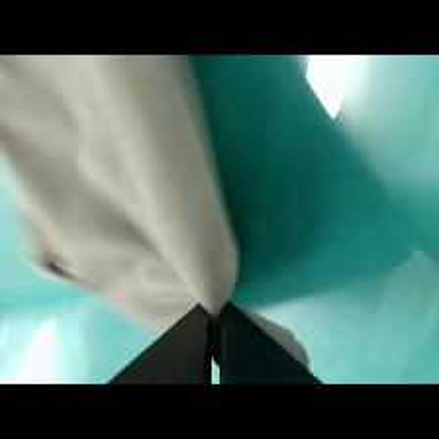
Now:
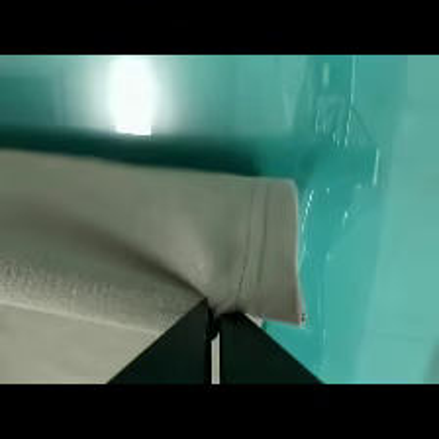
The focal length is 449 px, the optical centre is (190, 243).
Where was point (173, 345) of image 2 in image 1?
on the gripper
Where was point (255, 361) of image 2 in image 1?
on the gripper
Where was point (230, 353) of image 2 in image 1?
on the gripper
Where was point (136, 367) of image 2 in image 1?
on the gripper
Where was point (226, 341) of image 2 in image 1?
on the gripper
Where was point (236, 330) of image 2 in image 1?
on the gripper
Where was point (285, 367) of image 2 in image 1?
on the gripper
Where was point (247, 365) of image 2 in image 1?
on the gripper
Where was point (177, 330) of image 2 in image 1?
on the gripper
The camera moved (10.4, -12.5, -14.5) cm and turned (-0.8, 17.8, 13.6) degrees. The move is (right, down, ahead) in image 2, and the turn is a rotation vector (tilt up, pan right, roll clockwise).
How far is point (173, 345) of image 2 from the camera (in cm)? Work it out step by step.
Same point in image 1: it moves with the camera, so can't triangulate
Depth by eye ≈ 12.3 cm
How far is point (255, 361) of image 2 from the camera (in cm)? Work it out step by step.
Same point in image 1: it moves with the camera, so can't triangulate
Depth by eye ≈ 11.4 cm
